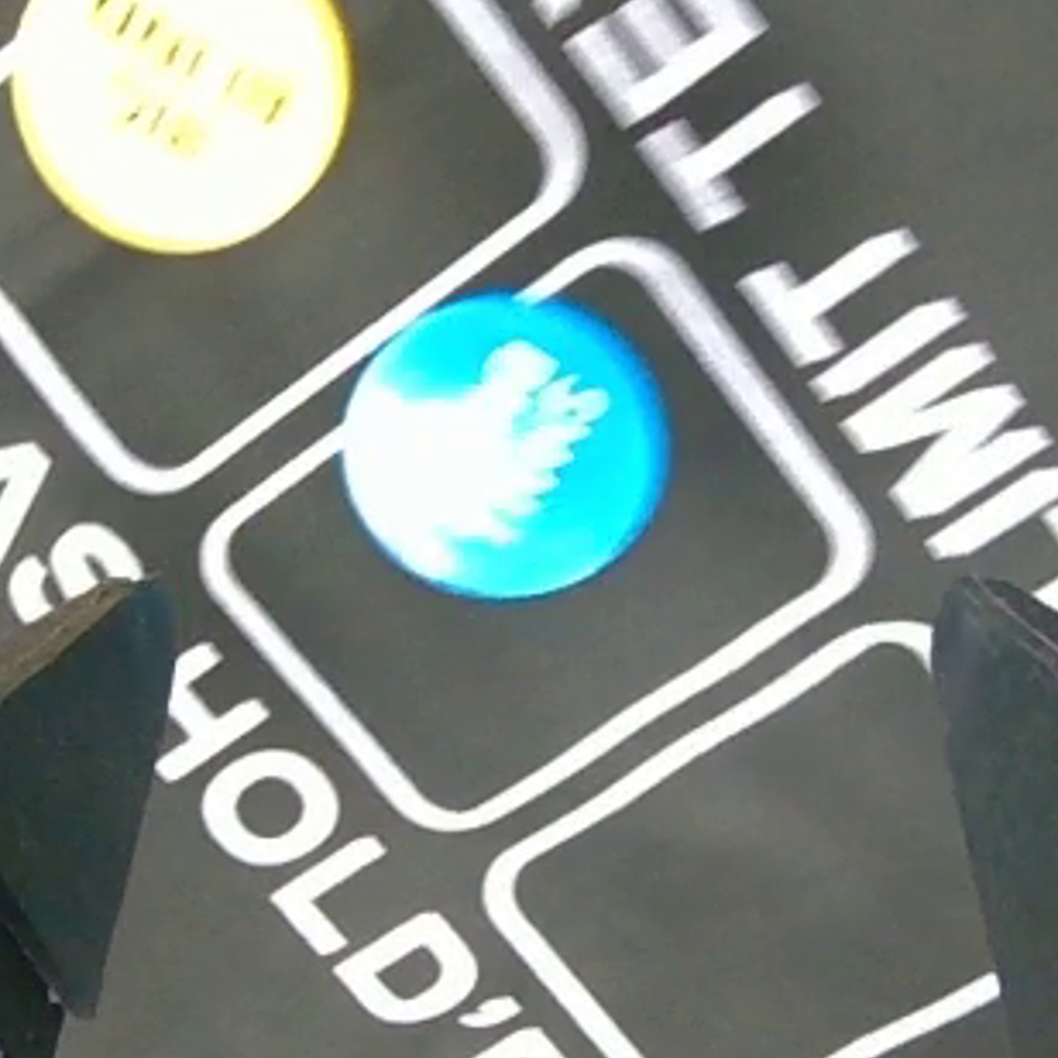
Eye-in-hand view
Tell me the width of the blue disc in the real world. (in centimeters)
Approximately 5 cm
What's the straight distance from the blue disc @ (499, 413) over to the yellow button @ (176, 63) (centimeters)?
Approximately 7 cm
